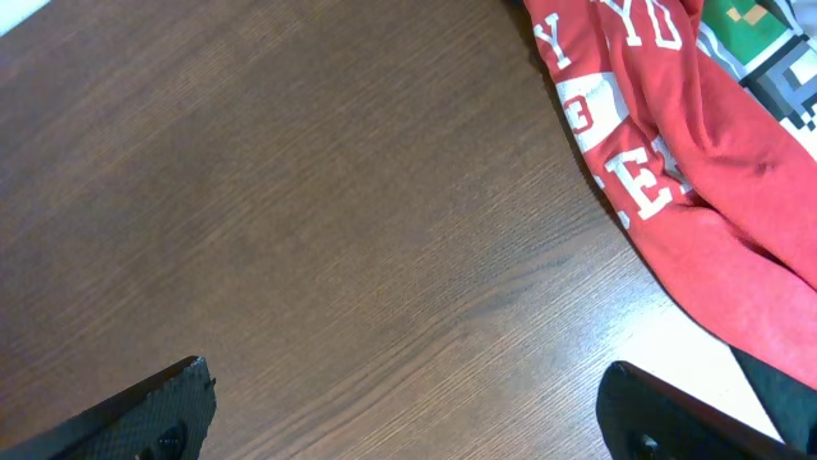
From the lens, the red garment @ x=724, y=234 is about 0.296 meters away.
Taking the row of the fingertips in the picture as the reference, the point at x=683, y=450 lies below it.
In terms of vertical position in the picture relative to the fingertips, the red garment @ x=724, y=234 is further up.
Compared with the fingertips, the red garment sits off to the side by 0.230 meters to the right.
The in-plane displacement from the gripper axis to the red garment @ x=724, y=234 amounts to 0.230 meters to the right and 0.056 meters down.
